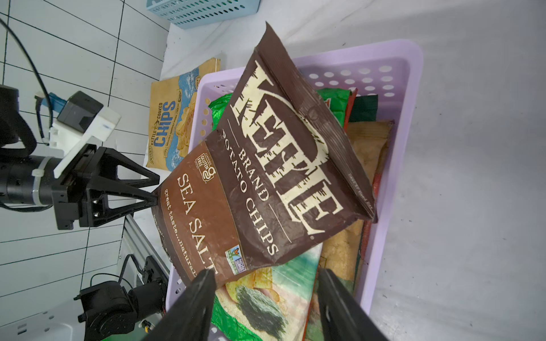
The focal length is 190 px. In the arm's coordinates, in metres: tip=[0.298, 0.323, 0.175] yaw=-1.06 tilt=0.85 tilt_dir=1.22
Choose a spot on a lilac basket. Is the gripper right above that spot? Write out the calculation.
Lilac basket: pixel (382, 68)
Where the gripper would land: (336, 241)
Gap right in the image ≈ 0.050 m
Gap up in the image ≈ 0.135 m
Image right, in the arm's axes = (cos(yaw), sin(yaw)) = (cos(-1.06), sin(-1.06)) = (0.489, -0.872)
Image up, in the arm's axes = (-sin(yaw), cos(yaw)) = (0.872, 0.489)
Move = gap right * image right + gap up * image up = 0.050 * (0.489, -0.872) + 0.135 * (0.872, 0.489) = (0.142, 0.022) m
New position = tip + move = (0.298, 0.323) + (0.142, 0.022) = (0.440, 0.345) m
Distance to move = sqrt(0.142^2 + 0.022^2) = 0.144 m
Lined up (within 0.02 m)? 0.144 >= 0.02, so no
